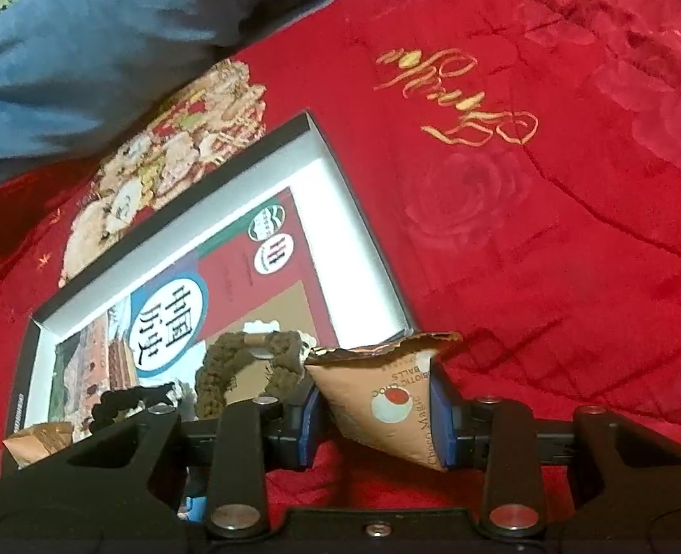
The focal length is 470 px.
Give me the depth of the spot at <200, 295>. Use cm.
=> Maybe 31.4 centimetres.
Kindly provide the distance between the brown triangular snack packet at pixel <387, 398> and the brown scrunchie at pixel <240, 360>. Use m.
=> 0.145 metres or so.
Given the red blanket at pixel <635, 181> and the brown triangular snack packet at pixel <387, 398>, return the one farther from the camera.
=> The red blanket is deeper.
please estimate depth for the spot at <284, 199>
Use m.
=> The spot at <284, 199> sits about 0.328 metres away.
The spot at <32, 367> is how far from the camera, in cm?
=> Its depth is about 35.3 centimetres.
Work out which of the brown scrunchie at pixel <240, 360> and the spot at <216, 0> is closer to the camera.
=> That's the brown scrunchie at pixel <240, 360>.
